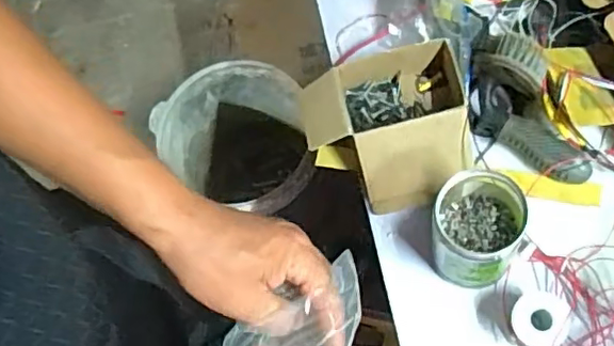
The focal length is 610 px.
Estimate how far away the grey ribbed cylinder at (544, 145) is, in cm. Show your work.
Edge pixels: (505, 121), (587, 181)
Real size ≈ 10.8 cm
Size in pixels = √((587 − 505)² + (181 − 121)²) = 102 px
Depth = focal length × real size ÷ size in pixels = 610 × 10.8 ÷ 102 = 64.6 cm
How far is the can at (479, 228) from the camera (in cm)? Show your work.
Edge pixels: (477, 169), (477, 289)
Real size ≈ 11.8 cm
Size in pixels = 289 − 169 = 120 px
Depth = focal length × real size ÷ size in pixels = 610 × 11.8 ÷ 120 = 60.0 cm
